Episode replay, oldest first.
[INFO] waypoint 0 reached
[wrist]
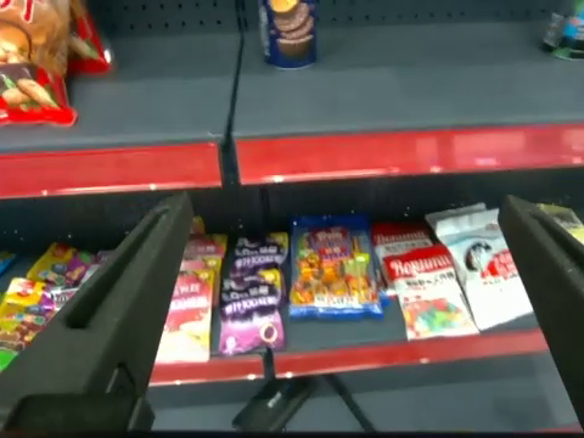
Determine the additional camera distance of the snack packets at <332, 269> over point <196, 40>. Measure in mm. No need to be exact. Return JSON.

{"value_mm": 145}

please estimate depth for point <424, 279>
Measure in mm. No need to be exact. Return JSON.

{"value_mm": 679}

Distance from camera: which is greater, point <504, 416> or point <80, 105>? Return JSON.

{"value": "point <504, 416>"}

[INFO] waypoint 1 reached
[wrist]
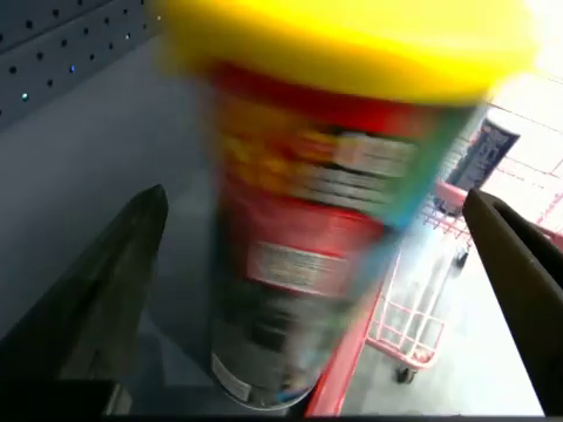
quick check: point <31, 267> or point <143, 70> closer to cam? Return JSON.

{"value": "point <31, 267>"}

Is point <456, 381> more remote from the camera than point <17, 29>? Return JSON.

{"value": true}

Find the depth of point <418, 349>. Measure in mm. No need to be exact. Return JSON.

{"value_mm": 1167}

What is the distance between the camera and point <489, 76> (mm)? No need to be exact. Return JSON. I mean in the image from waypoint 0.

{"value_mm": 433}

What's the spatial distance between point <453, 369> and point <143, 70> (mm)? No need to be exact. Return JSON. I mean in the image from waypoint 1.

{"value_mm": 1210}

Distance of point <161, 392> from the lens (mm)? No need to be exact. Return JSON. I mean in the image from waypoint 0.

{"value_mm": 959}

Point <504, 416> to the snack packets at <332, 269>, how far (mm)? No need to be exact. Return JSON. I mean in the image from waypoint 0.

{"value_mm": 590}

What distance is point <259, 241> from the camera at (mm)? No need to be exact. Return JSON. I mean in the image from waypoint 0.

{"value_mm": 777}

